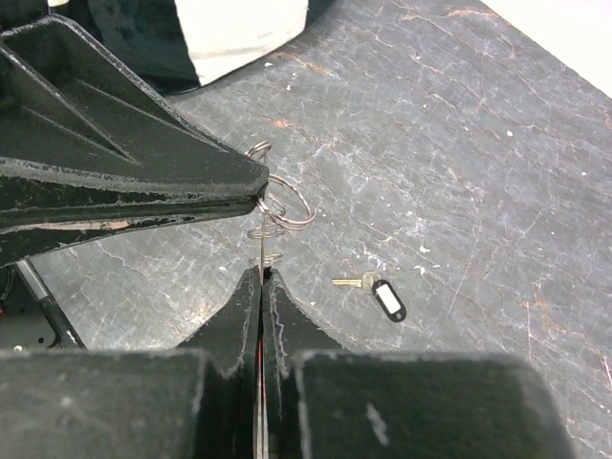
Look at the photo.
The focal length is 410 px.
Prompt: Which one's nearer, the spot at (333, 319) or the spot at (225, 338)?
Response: spot at (225, 338)

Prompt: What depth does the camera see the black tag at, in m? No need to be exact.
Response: 0.45

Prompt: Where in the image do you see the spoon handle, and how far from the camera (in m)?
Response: can't see any spoon handle

